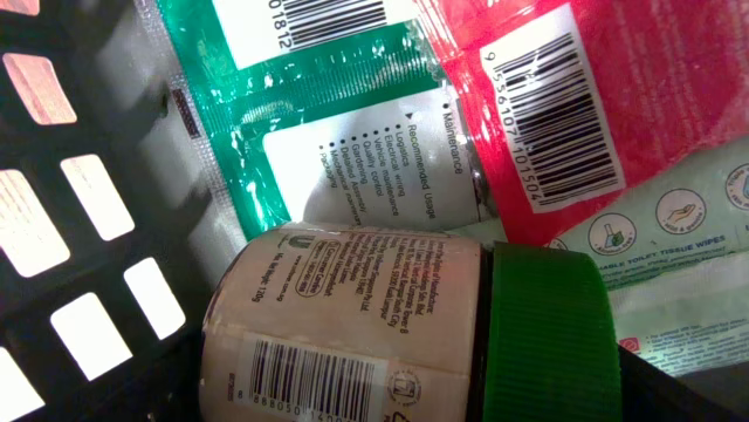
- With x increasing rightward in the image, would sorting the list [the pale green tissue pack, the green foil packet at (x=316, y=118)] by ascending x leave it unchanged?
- No.
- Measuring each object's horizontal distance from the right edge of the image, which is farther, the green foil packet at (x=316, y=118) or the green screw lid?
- The green foil packet.
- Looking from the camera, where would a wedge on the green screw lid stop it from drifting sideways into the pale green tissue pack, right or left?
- Right.
